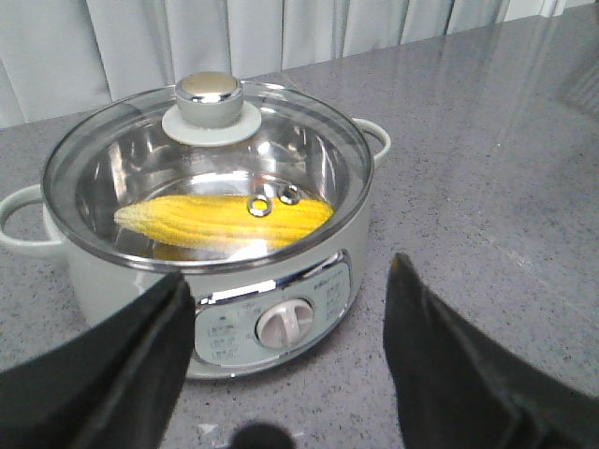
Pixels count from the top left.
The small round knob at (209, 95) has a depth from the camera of 12 inches.
